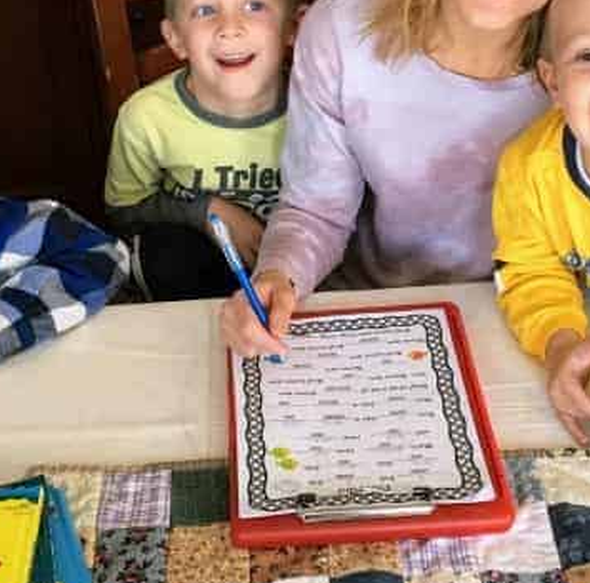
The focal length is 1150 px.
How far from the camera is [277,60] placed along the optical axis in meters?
1.52

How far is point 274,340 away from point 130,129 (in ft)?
2.03

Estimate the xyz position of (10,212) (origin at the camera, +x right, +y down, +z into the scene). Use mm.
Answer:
(-305, -85, 1221)

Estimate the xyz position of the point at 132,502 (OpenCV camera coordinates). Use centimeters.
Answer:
(-13, 17, 90)

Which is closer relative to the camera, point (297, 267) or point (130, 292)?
point (297, 267)

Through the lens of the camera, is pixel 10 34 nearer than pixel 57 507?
No

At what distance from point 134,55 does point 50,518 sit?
0.86 metres

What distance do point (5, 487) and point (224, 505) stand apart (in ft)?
0.57

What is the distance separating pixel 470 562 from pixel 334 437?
0.16 metres

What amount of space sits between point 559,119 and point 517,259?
0.45 ft

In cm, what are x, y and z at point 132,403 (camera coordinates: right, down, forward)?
(-14, 10, 101)

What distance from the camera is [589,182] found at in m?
1.06

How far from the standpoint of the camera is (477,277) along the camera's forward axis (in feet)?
4.77

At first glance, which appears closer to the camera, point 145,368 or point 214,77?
point 145,368

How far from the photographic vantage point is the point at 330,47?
135cm

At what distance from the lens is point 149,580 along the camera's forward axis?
832mm

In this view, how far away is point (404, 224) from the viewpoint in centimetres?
144

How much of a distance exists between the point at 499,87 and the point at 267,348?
47 centimetres

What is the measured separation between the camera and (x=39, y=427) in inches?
39.1

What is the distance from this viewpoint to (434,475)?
35.4 inches

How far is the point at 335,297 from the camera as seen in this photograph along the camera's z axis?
1.16 m

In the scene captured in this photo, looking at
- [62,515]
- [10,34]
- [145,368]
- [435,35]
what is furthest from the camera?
[10,34]

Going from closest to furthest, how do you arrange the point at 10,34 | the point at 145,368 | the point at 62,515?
1. the point at 62,515
2. the point at 145,368
3. the point at 10,34
